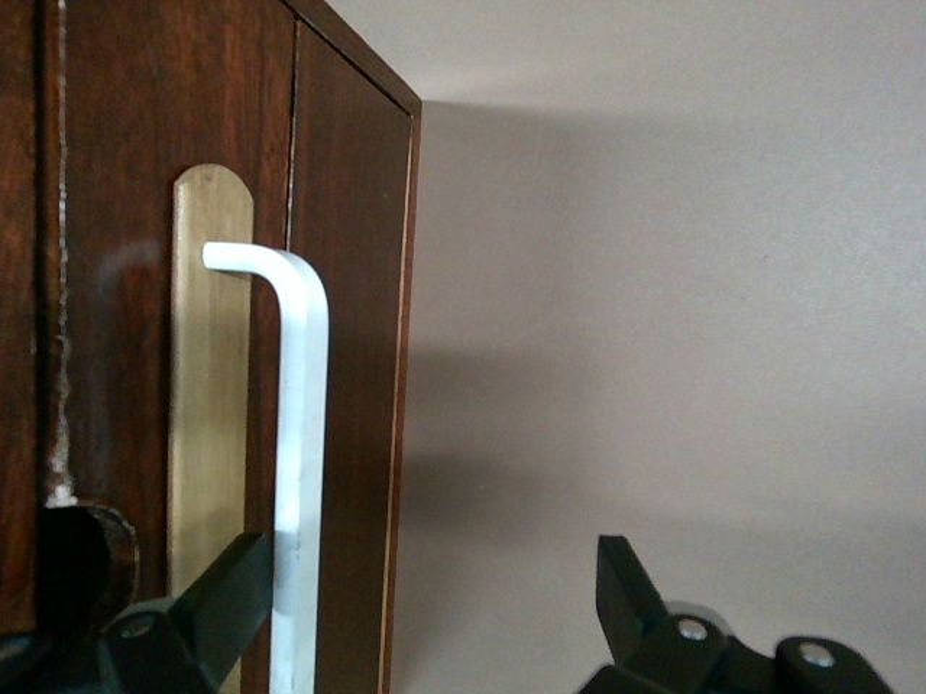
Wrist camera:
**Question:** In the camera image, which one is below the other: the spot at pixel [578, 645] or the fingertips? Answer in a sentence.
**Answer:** In the camera image, the spot at pixel [578, 645] is below the fingertips.

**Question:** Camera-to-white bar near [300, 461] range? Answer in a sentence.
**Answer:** The white bar near [300, 461] has a depth from the camera of 5.7 inches.

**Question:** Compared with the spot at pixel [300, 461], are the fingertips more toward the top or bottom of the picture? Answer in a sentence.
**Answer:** The fingertips are closer to the bottom edge than the spot at pixel [300, 461].

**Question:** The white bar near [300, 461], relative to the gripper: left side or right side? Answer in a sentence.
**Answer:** Relative to the gripper, the white bar near [300, 461] is on the left.

